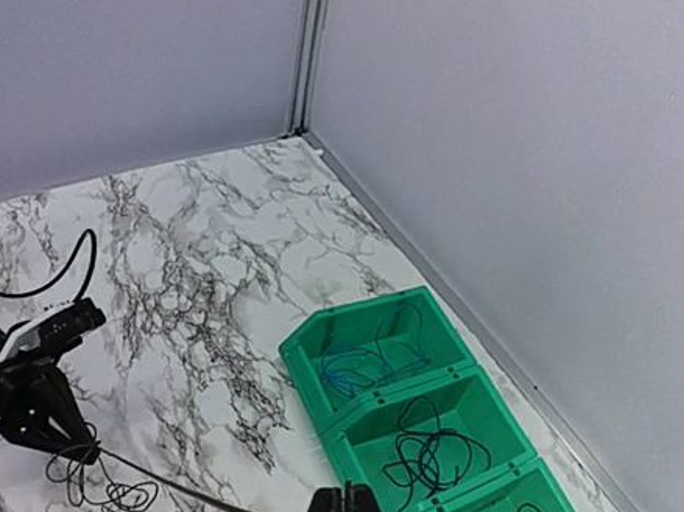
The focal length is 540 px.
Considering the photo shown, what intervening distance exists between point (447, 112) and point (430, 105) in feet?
0.109

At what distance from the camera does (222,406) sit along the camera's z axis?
0.561 metres

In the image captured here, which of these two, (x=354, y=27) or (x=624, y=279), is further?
(x=354, y=27)

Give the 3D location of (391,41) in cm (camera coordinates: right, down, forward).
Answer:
(7.2, -30.8, 72.9)

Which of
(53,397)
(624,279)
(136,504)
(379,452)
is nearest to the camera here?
(53,397)

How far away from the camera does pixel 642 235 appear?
474mm

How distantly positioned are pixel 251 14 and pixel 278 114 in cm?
22.1

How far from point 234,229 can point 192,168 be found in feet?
0.535

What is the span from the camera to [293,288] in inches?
27.67

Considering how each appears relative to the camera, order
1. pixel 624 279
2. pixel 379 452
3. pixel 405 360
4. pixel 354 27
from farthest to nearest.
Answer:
pixel 354 27, pixel 405 360, pixel 379 452, pixel 624 279

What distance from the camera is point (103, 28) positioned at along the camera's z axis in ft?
2.325

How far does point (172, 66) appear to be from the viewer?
81.5cm

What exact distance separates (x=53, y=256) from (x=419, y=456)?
54.0 centimetres

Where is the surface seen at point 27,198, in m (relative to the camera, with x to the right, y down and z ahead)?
(-0.493, -0.087, 0.741)

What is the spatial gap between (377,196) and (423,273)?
164mm

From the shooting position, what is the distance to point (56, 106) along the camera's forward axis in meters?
0.748

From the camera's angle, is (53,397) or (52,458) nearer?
(53,397)

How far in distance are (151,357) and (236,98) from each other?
1.725 feet

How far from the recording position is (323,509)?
8.3 centimetres

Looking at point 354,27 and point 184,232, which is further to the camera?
point 354,27

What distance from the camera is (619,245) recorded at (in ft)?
1.644

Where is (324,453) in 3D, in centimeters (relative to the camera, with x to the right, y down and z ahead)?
(-1.8, 20.8, 54.1)

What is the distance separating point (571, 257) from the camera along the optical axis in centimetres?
56.2
